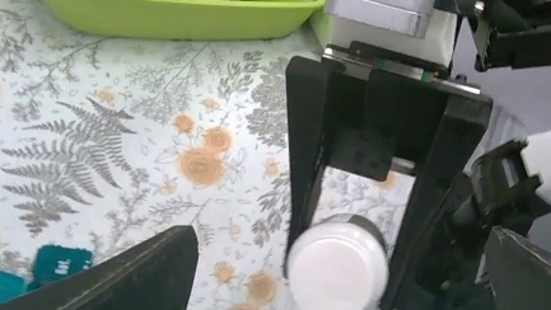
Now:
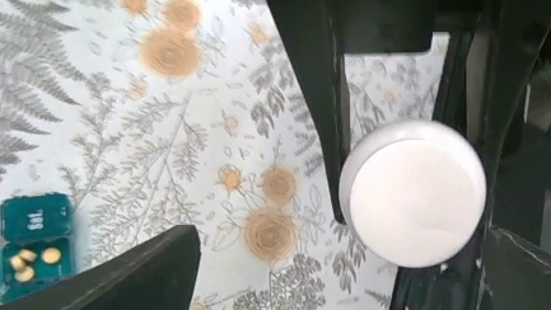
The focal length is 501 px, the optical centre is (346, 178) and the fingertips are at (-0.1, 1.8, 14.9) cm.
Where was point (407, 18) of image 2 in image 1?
[375, 153]
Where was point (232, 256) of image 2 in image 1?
out of view
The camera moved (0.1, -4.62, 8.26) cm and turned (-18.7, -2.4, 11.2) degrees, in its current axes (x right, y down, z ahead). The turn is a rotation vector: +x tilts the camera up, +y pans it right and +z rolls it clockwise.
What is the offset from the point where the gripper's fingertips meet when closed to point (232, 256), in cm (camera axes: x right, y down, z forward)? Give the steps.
Same point in image 1: out of view, so can't triangulate
Estimated depth ≈ 37.1 cm
Right of the camera = (x − centre x) × depth ÷ focal length = (232 − 346) × 37.1 ÷ 501 = -8.4 cm
Down from the camera = (y − centre y) × depth ÷ focal length = (256 − 178) × 37.1 ÷ 501 = 5.8 cm
Offset = (right, down, depth) − fingertips = (-8.4, 5.8, 37.1) − (-0.1, 1.8, 14.9) = (-8.3, 4.0, 22.2) cm
Between the fingers? no
